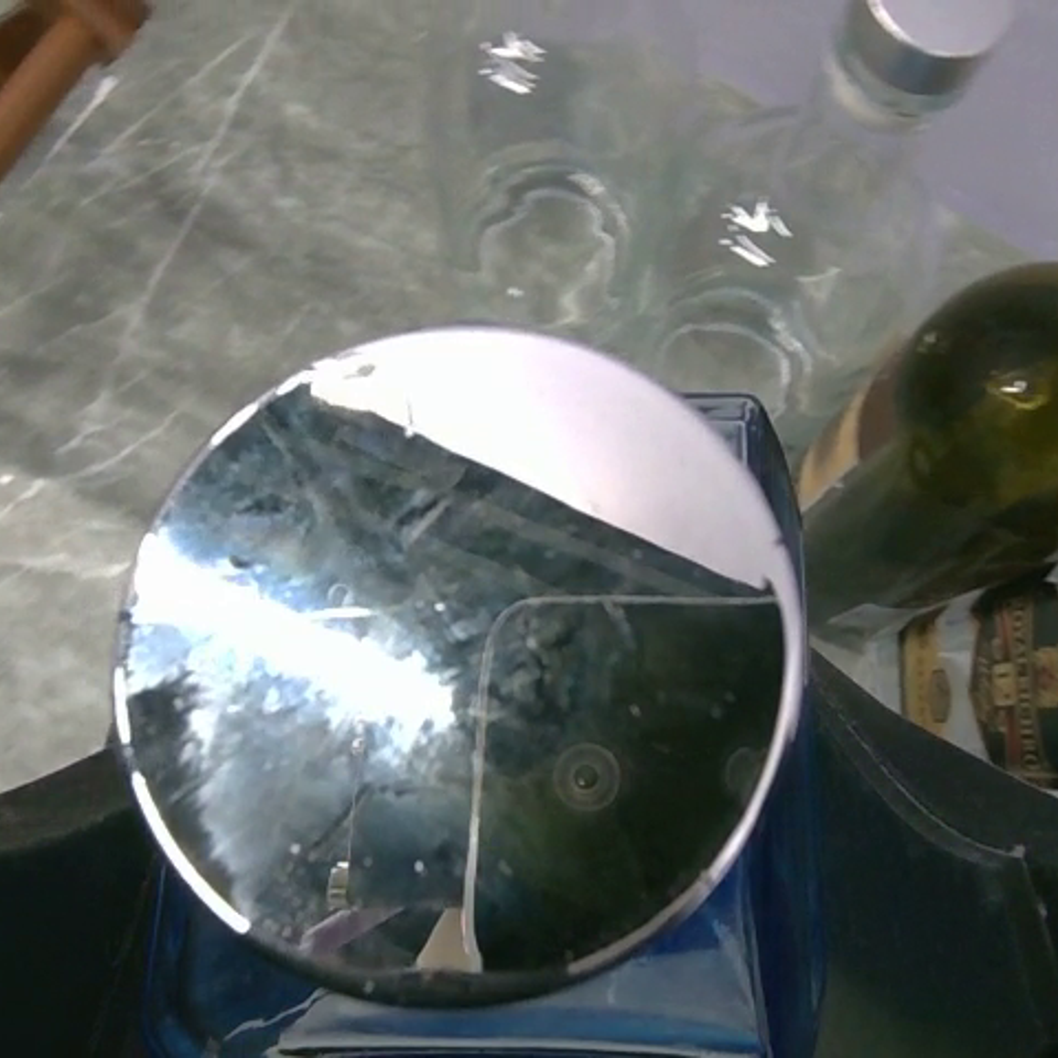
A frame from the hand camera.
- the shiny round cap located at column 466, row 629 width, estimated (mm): 56
